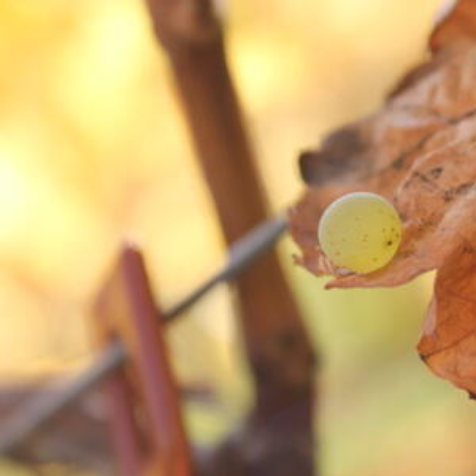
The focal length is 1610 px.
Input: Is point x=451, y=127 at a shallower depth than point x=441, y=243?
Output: no
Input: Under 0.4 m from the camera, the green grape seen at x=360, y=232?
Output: yes
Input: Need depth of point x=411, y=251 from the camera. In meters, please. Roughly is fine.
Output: 0.25 m
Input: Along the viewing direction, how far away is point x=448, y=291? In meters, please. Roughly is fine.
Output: 0.25 m
